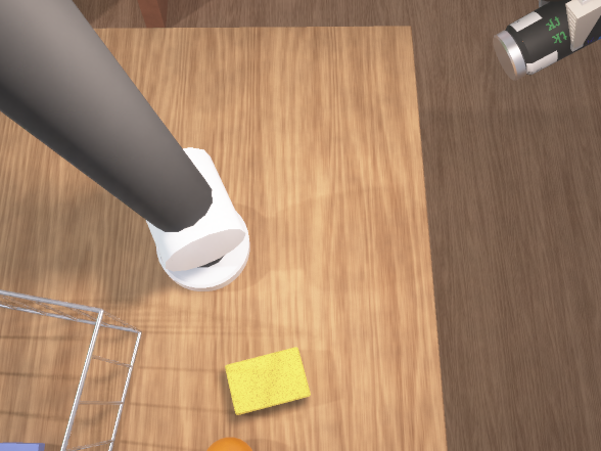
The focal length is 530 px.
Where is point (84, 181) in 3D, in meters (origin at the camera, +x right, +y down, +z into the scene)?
(-0.360, -0.073, 0.852)

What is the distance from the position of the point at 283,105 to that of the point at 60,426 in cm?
61.8

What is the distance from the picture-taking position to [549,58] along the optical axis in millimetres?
676

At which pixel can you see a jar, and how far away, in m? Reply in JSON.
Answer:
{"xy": [552, 30], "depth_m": 0.659}

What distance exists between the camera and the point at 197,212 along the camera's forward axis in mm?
589

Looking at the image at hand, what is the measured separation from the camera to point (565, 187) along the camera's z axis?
1810 millimetres

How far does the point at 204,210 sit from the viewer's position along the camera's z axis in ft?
1.983

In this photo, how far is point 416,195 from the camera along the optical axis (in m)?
0.871

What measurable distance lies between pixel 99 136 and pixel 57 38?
90 mm

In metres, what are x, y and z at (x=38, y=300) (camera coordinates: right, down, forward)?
(-0.309, 0.088, 0.595)

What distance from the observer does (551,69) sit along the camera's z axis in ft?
6.426

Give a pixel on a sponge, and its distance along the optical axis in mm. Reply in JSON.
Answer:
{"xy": [267, 380], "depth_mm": 728}

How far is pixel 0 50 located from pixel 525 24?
0.608 m

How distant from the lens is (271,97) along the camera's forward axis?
0.918 metres

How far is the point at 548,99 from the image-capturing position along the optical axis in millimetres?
1917
